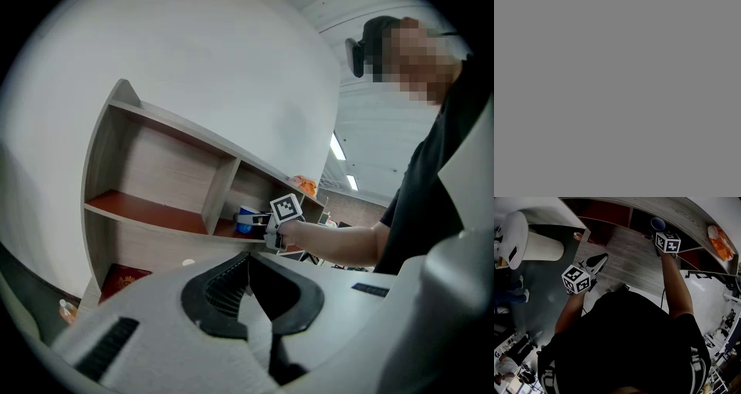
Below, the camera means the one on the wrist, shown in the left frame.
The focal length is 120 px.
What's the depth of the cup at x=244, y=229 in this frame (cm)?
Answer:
36.1 centimetres.
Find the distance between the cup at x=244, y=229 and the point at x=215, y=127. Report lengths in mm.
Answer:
337 millimetres.
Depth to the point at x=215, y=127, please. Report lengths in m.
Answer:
0.332 metres.
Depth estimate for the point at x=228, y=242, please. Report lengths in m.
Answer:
0.474 metres.
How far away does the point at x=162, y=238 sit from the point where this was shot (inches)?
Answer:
13.0 inches.
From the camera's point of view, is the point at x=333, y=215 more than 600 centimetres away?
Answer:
No.
